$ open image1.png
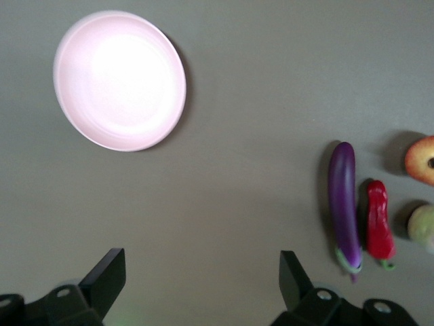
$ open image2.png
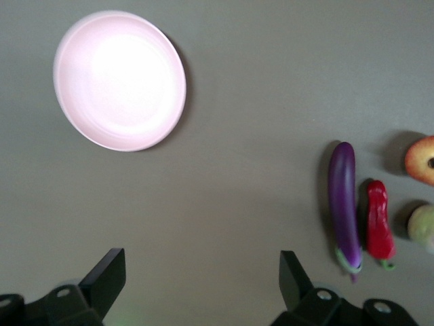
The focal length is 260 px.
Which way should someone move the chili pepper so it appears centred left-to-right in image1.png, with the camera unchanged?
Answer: Left.
